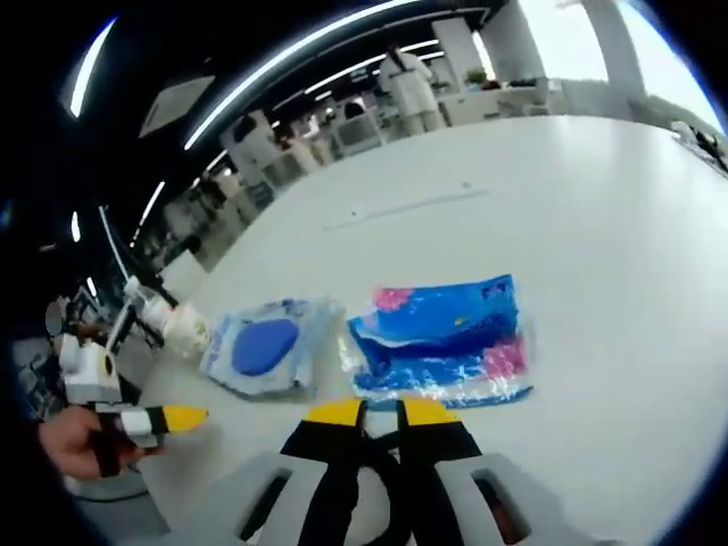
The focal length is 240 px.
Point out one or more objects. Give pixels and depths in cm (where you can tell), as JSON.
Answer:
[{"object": "wet-wipe pack", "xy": [267, 347], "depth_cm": 23.9}, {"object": "black cable", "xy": [380, 484]}]

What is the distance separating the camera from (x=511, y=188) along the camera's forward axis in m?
0.290

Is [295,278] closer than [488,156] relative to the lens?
Yes

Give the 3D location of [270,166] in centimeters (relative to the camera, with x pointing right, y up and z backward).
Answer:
(-97.2, 108.3, -188.8)

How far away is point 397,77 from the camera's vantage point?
172.6 cm

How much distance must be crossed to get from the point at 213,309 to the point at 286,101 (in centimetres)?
357.5

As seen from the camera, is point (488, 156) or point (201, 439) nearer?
point (201, 439)

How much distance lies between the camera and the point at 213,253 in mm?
3514

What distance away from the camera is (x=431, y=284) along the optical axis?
0.225 meters

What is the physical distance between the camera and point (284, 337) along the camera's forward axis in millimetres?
239

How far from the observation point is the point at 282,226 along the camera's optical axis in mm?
563

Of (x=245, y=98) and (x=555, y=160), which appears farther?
(x=245, y=98)

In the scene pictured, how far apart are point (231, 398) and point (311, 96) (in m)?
3.678

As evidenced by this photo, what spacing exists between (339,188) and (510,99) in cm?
313.7

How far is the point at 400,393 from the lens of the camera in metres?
0.158

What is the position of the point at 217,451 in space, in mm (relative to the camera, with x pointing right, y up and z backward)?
(-169, -180, -170)

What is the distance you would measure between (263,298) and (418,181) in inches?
13.46

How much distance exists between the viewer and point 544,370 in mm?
126
